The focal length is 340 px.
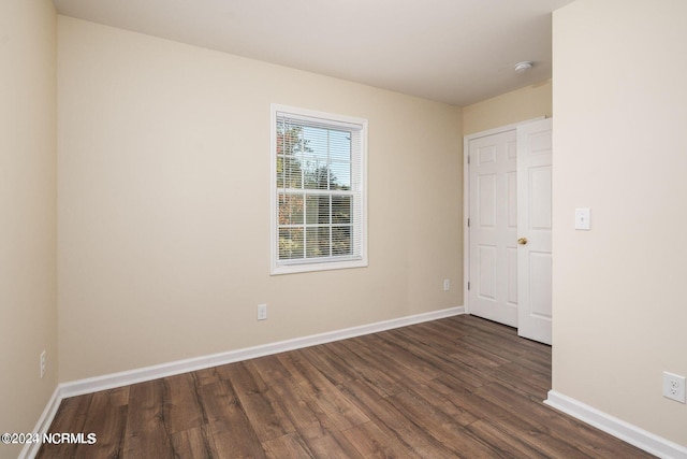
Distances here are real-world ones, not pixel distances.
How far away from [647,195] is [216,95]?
2904 millimetres

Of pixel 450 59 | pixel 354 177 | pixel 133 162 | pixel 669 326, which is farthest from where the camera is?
pixel 354 177

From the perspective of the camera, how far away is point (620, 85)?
1.85 m

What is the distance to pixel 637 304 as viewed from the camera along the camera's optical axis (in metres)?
1.80

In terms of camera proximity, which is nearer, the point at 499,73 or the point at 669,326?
the point at 669,326

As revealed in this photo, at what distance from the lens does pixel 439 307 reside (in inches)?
158

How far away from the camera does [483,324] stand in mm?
3807

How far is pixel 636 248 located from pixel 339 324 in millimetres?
2354

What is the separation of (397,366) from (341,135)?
2.18 m

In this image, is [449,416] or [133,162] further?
[133,162]

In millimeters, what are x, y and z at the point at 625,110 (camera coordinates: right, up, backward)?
(1520, 643, -1837)

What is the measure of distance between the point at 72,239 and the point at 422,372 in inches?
104

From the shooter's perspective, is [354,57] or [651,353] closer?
[651,353]

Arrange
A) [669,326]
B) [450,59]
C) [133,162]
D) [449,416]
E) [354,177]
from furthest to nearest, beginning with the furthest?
[354,177], [450,59], [133,162], [449,416], [669,326]

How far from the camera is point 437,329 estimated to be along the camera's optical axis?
3.62 metres

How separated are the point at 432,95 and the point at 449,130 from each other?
533 mm

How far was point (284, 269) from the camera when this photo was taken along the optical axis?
3043mm

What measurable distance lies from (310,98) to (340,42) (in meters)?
0.66

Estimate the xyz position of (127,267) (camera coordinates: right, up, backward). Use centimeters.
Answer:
(-155, -27, -243)

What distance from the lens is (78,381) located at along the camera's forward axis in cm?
229

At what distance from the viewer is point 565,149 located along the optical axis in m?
2.10

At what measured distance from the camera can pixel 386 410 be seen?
2.10 m

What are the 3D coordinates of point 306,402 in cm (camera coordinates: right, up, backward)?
(-24, -111, -219)
